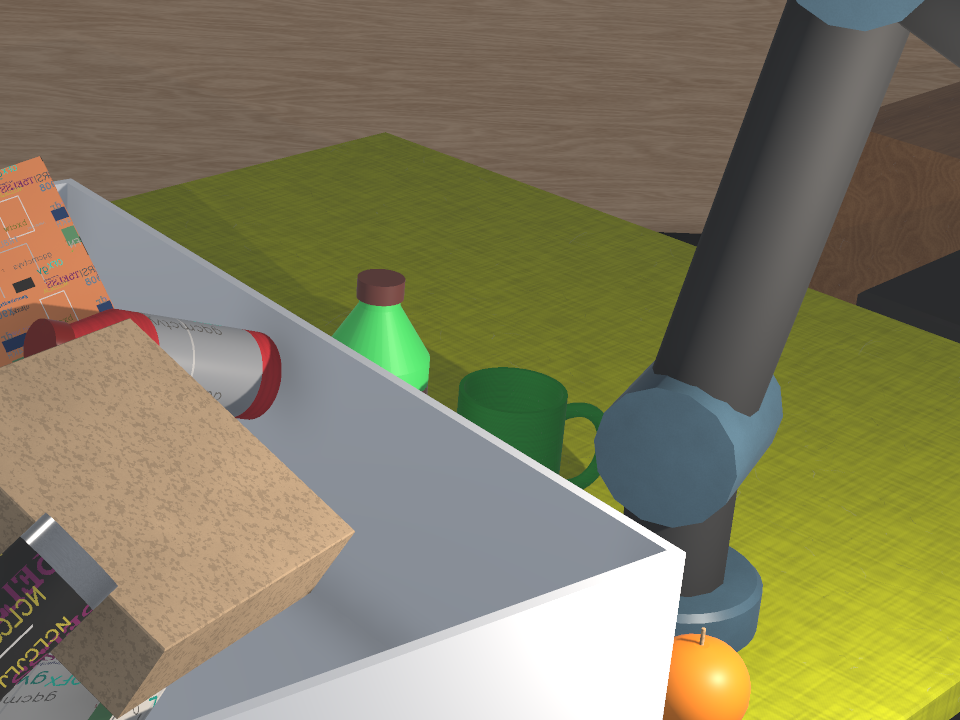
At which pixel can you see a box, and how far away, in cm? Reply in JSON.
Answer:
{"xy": [154, 508], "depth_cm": 98.9}

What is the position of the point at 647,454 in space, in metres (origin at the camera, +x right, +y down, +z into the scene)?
(0.096, 0.054, 1.192)

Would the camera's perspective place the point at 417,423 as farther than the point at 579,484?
No

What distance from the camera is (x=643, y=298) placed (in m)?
1.76

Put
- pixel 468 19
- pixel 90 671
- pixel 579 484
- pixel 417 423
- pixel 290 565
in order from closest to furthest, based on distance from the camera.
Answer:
1. pixel 90 671
2. pixel 290 565
3. pixel 417 423
4. pixel 579 484
5. pixel 468 19

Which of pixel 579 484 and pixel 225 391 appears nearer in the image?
pixel 225 391

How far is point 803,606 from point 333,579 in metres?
0.30

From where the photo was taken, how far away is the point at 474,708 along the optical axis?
0.95 meters

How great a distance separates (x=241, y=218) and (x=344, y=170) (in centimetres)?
17.4

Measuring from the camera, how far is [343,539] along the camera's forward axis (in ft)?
3.46

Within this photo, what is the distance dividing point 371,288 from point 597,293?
0.51 metres

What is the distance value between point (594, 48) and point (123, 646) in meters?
3.21

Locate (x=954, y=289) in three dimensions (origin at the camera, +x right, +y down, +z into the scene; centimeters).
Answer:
(46.6, -6.9, 203.6)

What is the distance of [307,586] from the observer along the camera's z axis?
1.07m

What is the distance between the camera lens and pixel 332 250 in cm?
180.3

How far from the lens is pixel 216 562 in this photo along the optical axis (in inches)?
38.74

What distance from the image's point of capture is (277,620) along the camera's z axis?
123.6 centimetres

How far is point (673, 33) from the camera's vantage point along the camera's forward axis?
4032 mm
